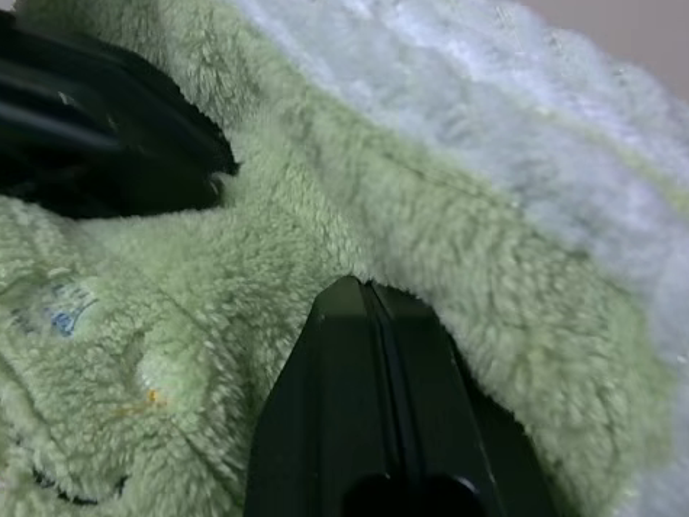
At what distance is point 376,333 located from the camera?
7.1 centimetres

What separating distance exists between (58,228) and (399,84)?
0.190 ft

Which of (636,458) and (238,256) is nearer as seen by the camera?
(636,458)

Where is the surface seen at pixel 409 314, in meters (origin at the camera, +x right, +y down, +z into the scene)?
(0.008, 0.007, 0.072)

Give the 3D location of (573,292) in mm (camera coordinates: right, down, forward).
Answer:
(26, 4, 68)

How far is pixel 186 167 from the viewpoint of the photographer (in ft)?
0.335

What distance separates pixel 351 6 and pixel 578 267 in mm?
62

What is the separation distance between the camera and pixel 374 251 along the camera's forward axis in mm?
85

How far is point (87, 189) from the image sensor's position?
0.322 feet

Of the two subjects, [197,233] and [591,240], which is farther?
[197,233]

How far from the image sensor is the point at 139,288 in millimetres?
82

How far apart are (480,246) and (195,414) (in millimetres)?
41

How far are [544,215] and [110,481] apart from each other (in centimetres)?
6.0

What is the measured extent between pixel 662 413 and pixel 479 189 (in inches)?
1.25

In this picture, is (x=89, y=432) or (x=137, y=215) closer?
(x=89, y=432)

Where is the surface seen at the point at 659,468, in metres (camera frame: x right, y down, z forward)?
(0.034, 0.022, 0.065)

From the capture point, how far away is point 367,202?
0.273ft

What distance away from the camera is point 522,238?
2.72 inches

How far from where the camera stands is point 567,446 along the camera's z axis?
66 mm

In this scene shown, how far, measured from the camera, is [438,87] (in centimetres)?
8.2
